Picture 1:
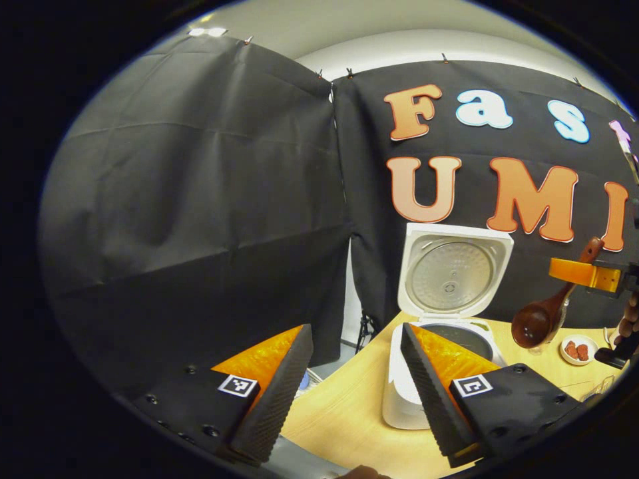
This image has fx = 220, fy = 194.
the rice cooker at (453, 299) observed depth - 16.4in
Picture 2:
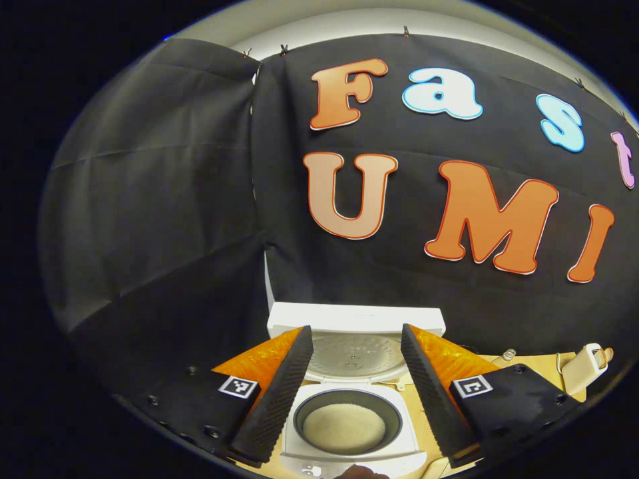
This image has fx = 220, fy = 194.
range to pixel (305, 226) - 34.5in
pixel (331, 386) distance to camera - 14.2in
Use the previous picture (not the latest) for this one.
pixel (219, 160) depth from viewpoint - 21.4in
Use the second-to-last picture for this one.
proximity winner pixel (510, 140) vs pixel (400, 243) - pixel (510, 140)
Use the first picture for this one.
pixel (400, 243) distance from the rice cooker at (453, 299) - 23.0in
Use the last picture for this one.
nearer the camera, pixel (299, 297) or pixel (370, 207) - pixel (370, 207)
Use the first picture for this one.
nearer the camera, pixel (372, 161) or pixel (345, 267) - pixel (372, 161)
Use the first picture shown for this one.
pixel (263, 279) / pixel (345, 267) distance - 24.1in
